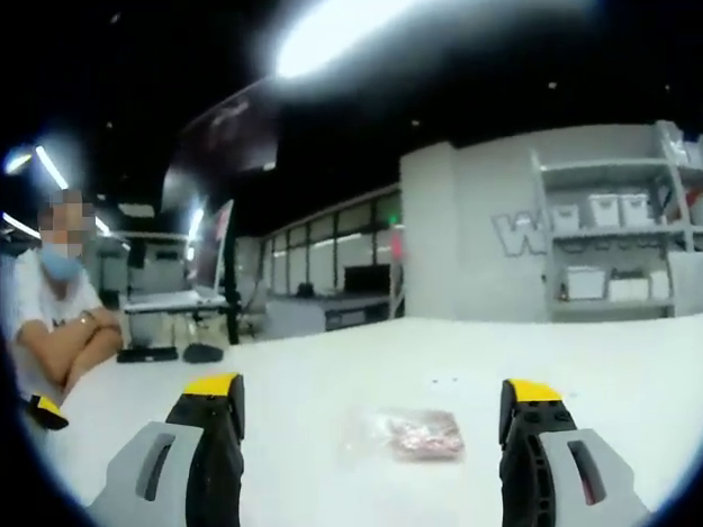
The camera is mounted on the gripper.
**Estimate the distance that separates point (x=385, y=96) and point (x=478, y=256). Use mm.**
2031 mm

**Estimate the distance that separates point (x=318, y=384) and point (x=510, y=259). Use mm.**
2468 mm

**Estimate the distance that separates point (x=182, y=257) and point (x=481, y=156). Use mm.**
5425 mm

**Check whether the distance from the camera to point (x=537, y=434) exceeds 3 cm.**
yes

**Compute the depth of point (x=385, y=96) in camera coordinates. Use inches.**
81.3 in

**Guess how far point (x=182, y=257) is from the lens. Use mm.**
4020 mm

